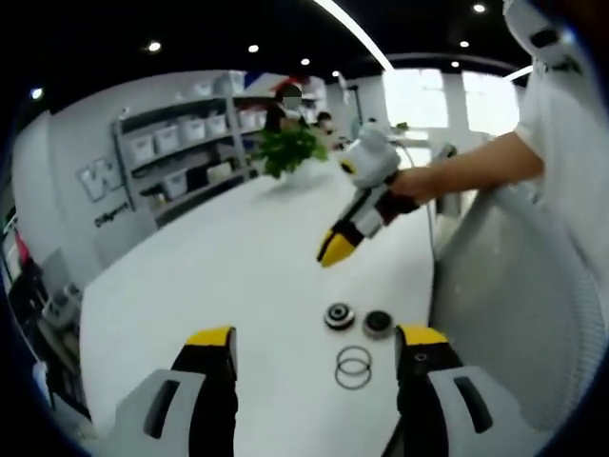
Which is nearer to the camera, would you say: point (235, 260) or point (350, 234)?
point (350, 234)
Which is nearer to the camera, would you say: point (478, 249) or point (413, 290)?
point (478, 249)
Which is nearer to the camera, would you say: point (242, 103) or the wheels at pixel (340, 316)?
the wheels at pixel (340, 316)
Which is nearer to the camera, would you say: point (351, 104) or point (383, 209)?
point (383, 209)
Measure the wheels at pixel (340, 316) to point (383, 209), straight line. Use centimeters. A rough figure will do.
16 centimetres
